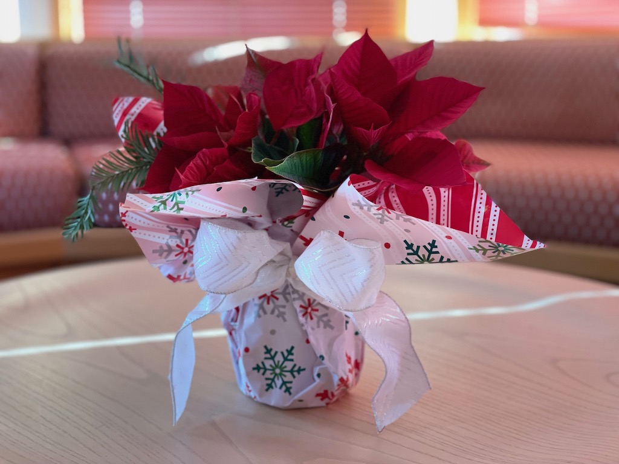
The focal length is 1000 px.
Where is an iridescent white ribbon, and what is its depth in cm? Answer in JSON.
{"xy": [311, 273], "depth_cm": 74.0}
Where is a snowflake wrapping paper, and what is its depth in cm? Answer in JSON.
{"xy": [312, 277], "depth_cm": 73.9}
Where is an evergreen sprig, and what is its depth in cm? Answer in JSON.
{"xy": [113, 177], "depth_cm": 82.9}
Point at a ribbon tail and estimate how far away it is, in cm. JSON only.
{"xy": [209, 307], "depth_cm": 81.5}
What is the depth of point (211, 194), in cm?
74.3
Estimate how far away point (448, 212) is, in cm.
76.3
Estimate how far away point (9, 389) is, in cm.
88.0
